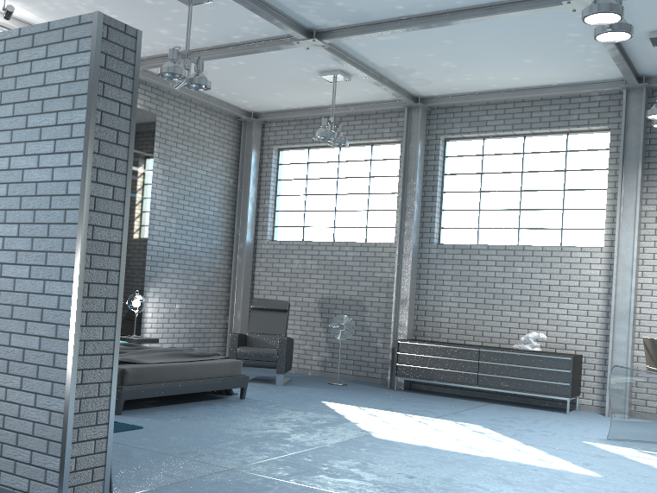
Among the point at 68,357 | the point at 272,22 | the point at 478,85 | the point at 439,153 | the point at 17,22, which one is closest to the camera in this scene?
the point at 68,357

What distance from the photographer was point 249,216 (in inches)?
470

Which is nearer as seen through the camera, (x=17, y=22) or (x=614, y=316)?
(x=17, y=22)

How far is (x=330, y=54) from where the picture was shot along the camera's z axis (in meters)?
8.66

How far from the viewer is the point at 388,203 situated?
11261 mm

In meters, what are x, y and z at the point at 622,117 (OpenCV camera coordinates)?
(3.46, -1.51, 9.28)

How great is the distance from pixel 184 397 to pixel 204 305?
3.54 metres

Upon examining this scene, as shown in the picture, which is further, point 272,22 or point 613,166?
point 613,166

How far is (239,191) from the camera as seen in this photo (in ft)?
39.5

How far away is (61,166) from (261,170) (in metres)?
8.44

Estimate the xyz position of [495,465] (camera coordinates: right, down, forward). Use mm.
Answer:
(1248, 1637, 5727)

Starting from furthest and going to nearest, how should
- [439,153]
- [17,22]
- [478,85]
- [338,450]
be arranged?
[439,153]
[478,85]
[17,22]
[338,450]

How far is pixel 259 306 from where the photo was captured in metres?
10.6

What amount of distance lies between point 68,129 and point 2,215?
0.65 meters

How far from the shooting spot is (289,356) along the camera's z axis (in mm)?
10132

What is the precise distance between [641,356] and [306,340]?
15.3ft

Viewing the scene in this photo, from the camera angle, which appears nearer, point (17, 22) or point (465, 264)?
point (17, 22)

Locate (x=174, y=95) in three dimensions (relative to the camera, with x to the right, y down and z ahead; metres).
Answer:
(-2.19, -2.15, 10.87)

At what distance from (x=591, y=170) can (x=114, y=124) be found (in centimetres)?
744

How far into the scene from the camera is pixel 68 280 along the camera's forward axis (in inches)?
147

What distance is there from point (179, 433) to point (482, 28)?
5.00m

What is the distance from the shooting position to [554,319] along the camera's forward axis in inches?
383

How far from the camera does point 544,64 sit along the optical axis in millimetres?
8995
